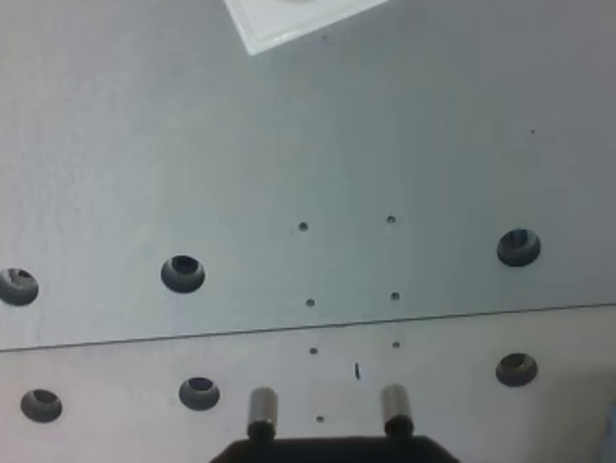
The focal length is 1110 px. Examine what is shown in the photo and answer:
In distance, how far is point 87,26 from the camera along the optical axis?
41.9cm

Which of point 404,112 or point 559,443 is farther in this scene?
point 559,443

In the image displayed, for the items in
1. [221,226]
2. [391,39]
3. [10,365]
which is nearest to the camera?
[391,39]

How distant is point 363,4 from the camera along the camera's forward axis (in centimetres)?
36.8

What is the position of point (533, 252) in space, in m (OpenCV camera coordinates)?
(0.094, 0.009, 0.467)

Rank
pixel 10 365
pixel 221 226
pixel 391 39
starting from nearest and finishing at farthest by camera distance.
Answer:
pixel 391 39 → pixel 221 226 → pixel 10 365

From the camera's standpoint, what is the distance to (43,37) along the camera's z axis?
42.0cm

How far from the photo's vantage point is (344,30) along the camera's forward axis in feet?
1.39

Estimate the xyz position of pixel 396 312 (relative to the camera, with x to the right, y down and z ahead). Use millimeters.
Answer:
(38, 35, 479)

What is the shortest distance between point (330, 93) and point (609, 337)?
16.7 centimetres

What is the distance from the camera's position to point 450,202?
0.46 m

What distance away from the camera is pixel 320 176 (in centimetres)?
44.9

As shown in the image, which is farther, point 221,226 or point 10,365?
point 10,365

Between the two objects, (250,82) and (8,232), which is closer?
(250,82)

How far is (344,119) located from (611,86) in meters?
0.10

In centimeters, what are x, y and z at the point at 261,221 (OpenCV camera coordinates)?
(-1.9, -0.4, 45.7)

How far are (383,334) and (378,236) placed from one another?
0.05 m

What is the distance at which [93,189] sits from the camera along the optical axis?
0.45 metres

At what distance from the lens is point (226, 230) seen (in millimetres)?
459

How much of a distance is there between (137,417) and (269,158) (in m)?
0.14

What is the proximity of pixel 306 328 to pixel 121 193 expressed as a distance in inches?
3.90

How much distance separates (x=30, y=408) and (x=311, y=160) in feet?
0.57

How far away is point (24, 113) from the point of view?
434mm
